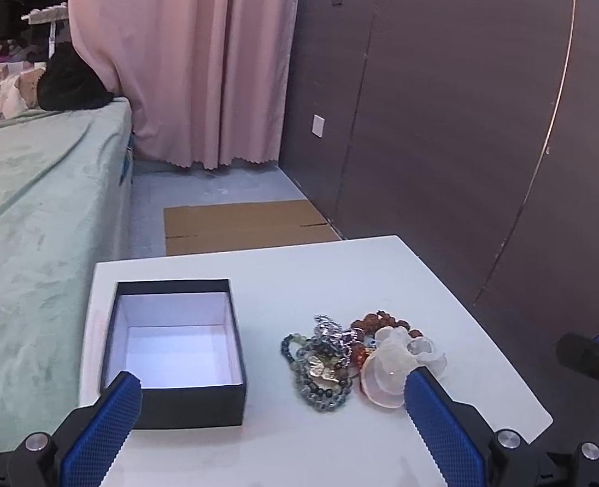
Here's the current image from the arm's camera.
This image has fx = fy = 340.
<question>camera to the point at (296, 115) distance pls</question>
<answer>66.1 in</answer>
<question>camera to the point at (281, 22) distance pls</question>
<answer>56.8 in</answer>
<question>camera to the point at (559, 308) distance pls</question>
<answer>21.5 in</answer>
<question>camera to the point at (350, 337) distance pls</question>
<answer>12.6 in</answer>
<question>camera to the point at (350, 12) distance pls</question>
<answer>43.9 in</answer>
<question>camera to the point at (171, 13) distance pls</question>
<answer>48.8 in</answer>
